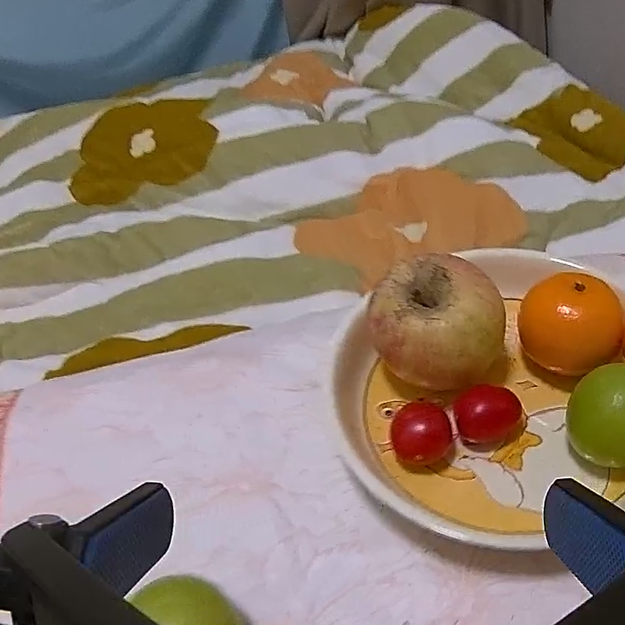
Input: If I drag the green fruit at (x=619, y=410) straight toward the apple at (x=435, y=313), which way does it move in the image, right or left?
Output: left
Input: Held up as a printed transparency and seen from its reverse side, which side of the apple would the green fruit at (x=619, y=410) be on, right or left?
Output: left
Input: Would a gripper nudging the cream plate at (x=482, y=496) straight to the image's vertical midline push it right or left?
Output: left
